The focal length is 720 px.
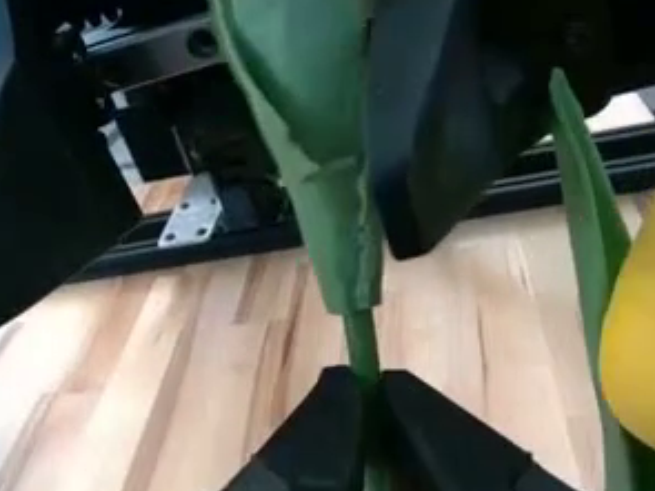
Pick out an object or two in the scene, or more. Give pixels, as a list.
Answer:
- thin green tulip stem (354, 347)

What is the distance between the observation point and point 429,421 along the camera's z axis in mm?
85

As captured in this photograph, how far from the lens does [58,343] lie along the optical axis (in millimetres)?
579

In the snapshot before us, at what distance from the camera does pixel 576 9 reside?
0.123m

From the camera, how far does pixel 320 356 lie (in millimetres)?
491

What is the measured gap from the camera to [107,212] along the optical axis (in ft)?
0.469

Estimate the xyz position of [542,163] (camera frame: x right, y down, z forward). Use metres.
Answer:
(0.178, -0.068, 0.606)

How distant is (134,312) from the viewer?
23.39 inches

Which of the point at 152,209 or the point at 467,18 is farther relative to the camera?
the point at 152,209

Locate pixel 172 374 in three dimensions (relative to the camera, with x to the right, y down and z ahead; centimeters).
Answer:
(-11.2, 9.3, 51.1)

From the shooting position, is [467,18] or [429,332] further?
[429,332]

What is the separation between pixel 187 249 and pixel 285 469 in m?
0.570

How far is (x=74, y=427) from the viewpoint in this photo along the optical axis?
48.9 centimetres

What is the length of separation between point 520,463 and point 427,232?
0.026m

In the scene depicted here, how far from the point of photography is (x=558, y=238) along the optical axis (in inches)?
21.30

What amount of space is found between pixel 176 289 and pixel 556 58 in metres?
0.513

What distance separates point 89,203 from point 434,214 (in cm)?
8.3

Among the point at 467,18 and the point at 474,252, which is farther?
the point at 474,252
